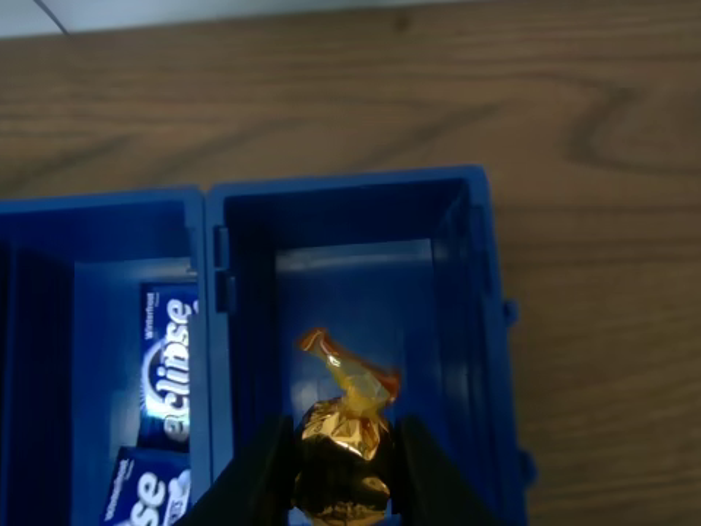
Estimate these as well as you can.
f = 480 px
In the real scene, the gold candy at (342,421) and the spot at (316,393) are separated by fifteen centimetres, point to point.
In camera coordinates, the gold candy at (342,421) has a depth of nine centimetres.
Seen from the camera, the spot at (316,393) lies at a depth of twenty-three centimetres.
The distance separating the spot at (101,43) and the spot at (441,184) is roughly twenty-two centimetres.
In camera coordinates, the spot at (457,28) has a depth of twenty-seven centimetres.
